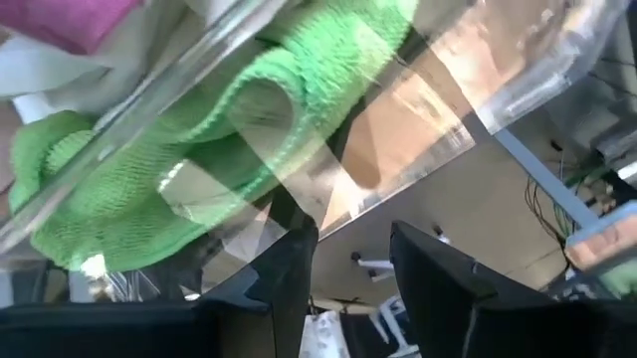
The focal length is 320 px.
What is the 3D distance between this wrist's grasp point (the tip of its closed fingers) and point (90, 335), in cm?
8.2

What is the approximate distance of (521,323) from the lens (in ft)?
0.15

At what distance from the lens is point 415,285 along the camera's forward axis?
3.32 inches

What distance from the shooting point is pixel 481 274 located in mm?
68

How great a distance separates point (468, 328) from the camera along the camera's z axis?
0.199ft

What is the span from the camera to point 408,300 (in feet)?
0.29

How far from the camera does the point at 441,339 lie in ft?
0.23

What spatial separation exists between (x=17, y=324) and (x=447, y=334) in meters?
0.07

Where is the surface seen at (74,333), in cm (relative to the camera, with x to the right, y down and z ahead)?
(-2.8, 1.7, 3.6)

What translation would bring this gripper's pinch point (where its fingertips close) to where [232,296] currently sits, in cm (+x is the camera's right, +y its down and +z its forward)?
(-2.7, 0.3, -5.0)

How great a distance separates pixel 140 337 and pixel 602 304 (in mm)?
51

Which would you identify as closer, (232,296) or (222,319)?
(222,319)

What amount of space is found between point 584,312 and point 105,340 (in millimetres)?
55

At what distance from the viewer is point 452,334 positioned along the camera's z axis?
0.219 feet

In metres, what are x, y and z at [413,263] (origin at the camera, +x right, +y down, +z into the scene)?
(0.024, 0.022, 0.085)

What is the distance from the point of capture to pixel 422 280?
3.15 inches

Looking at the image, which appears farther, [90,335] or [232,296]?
[232,296]

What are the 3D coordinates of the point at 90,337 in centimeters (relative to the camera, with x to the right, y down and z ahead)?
(-2.6, 1.8, 3.6)

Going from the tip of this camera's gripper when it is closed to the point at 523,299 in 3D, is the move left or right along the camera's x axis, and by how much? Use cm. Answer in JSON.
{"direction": "right", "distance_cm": 2.5}

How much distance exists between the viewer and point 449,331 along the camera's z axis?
0.222 feet

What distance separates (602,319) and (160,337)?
49 mm
